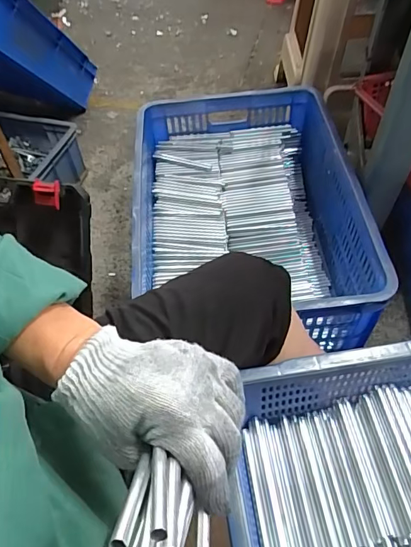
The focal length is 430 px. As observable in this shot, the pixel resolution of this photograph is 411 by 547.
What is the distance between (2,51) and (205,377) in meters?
1.154

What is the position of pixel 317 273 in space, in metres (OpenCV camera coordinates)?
(0.256, 0.002, 0.990)

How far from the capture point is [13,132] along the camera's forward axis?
125.6 centimetres

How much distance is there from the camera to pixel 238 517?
380 mm

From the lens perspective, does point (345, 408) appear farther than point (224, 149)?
No

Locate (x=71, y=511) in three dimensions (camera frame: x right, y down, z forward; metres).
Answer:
(-0.087, 0.154, 0.271)

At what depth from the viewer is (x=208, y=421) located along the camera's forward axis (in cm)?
25.5

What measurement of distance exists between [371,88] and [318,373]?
0.789 meters

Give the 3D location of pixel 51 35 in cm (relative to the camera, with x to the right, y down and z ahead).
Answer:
(-41.2, -63.4, 119.0)

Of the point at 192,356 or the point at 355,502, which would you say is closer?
the point at 192,356

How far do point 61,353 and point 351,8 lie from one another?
1.225 m

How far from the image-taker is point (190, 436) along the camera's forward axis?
244 mm

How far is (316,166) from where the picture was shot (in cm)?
109.2

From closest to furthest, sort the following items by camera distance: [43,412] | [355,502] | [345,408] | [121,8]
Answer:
1. [43,412]
2. [355,502]
3. [345,408]
4. [121,8]

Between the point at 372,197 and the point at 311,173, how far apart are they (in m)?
0.258

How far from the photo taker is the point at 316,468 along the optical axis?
478mm

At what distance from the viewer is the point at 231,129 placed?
3.621 feet

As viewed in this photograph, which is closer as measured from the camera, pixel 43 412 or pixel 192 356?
pixel 192 356

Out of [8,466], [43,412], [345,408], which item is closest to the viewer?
[8,466]

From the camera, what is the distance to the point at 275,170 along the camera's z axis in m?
1.032

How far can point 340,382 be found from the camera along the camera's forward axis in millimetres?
494

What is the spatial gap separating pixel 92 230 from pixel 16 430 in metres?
0.962

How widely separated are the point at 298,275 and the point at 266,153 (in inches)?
13.21
